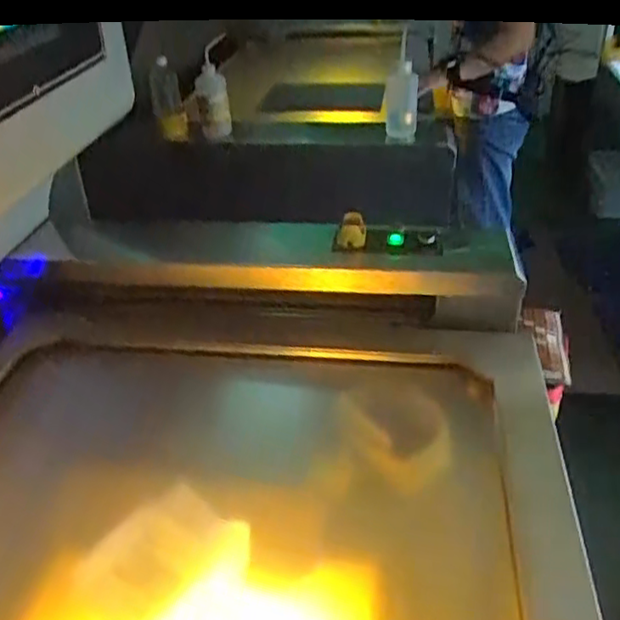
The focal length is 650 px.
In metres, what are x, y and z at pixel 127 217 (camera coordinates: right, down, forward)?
(-0.381, -0.194, 1.362)

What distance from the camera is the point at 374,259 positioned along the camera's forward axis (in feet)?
3.65

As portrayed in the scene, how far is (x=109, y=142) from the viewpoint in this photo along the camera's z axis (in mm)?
1246

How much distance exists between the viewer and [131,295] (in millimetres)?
1106

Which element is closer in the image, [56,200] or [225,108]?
[56,200]

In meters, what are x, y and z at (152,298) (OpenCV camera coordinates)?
(-0.266, -0.019, 1.101)

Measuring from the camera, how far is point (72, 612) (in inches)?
33.00

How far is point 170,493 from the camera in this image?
947 millimetres

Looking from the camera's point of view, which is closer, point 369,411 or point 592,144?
point 369,411

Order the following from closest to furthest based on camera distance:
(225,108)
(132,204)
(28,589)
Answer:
(28,589) < (132,204) < (225,108)

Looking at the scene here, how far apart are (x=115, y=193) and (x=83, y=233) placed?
119 millimetres

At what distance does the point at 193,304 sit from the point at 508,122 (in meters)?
1.23

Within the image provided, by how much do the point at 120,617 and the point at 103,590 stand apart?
0.135 ft

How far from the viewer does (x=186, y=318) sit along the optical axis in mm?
1099

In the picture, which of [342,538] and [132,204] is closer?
[342,538]

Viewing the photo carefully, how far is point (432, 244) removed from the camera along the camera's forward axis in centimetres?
106.1

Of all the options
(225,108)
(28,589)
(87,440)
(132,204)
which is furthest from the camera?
(225,108)

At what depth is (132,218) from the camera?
136.9 centimetres

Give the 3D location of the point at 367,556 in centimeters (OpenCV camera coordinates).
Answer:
(8.9, 38.3, 101.0)

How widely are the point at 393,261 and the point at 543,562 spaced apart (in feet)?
1.99

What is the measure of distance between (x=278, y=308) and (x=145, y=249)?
49.3 cm

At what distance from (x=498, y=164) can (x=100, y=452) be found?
1.56 m

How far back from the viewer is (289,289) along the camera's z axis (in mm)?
1069
